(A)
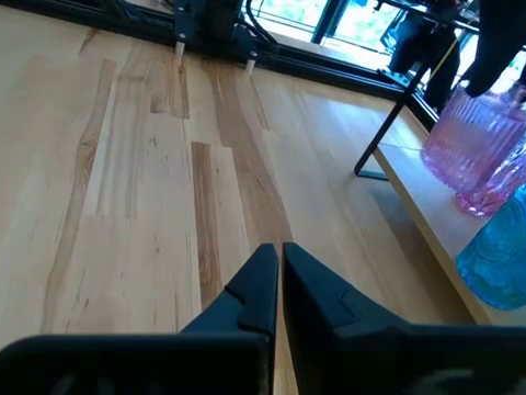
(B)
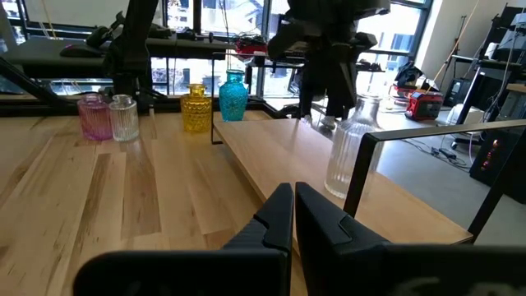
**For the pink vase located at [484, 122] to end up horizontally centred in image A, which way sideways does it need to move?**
Left.

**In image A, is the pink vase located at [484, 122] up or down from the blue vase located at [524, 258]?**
Up.

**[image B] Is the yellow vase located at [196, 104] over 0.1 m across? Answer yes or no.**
No.

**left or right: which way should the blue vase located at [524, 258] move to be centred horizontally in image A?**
Left.

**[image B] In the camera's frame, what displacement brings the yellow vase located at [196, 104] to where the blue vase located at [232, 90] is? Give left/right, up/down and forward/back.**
Right: 0.076 m, up: 0.039 m, forward: 0.046 m.

